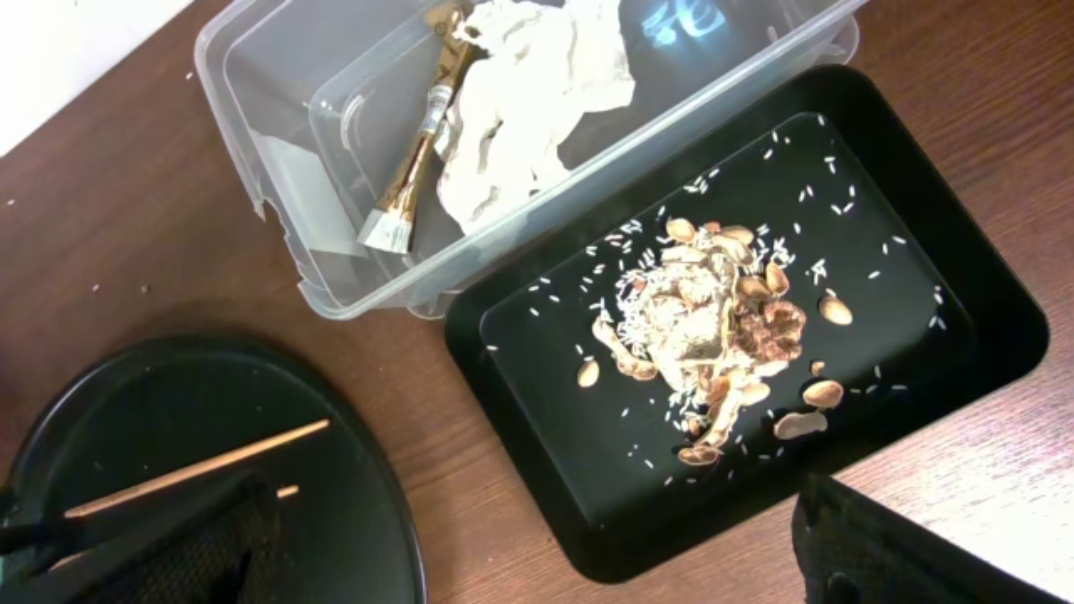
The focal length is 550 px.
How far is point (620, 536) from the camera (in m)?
0.33
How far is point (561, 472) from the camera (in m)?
0.35
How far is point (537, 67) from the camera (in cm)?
32.4
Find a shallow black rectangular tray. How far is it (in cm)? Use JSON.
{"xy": [591, 438], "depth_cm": 34.2}
